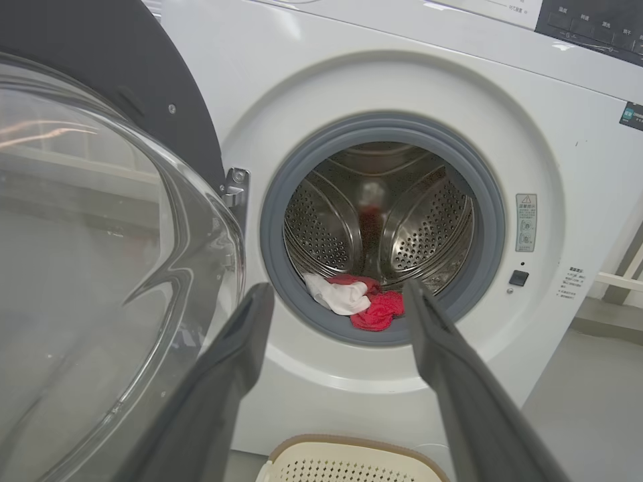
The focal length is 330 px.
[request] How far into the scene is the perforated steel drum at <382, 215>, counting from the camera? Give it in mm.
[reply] 793 mm or so.
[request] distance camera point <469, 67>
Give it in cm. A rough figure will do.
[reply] Its depth is about 35 cm.
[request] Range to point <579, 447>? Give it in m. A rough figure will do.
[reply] Looks like 0.73 m.
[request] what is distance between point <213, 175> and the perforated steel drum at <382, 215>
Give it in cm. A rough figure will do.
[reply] Around 51 cm.
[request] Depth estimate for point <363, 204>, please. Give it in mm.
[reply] 794 mm or so.
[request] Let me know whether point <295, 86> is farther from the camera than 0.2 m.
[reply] yes
